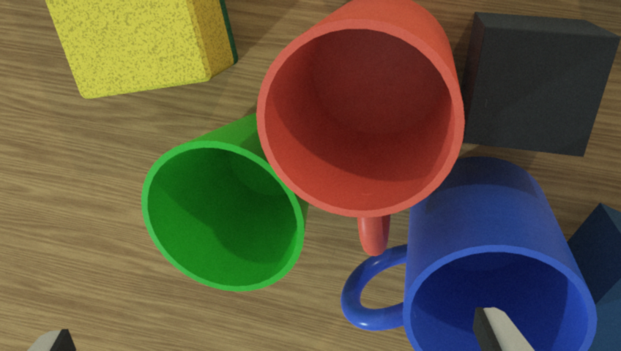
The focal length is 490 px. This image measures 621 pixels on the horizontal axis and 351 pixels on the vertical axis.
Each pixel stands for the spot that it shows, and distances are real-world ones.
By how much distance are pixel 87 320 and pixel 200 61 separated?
9.97 inches

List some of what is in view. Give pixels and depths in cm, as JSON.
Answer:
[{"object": "block", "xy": [534, 82], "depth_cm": 19.2}, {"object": "mug", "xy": [364, 113], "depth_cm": 25.8}, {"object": "cup", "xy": [224, 210], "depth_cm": 26.9}]

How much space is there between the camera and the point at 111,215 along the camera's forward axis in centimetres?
32.8

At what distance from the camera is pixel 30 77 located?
29.7 cm

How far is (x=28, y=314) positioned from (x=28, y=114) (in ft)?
0.573

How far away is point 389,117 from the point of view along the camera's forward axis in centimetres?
25.5

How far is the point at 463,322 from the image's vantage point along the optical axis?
24.3 centimetres

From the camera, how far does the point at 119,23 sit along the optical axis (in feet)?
0.746

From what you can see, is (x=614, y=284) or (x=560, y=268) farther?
(x=614, y=284)

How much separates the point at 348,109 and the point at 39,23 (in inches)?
7.22

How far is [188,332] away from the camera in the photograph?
35.9 cm

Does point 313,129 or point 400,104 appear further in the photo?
point 400,104

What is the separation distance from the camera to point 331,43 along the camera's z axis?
9.68 inches

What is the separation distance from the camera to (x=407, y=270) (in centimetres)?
21.6

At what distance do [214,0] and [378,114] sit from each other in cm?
10.0

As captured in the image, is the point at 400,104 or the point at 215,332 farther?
the point at 215,332

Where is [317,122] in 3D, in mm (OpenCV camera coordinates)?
(3, -26, 239)

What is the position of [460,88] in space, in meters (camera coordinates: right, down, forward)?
(0.075, -0.043, 0.244)
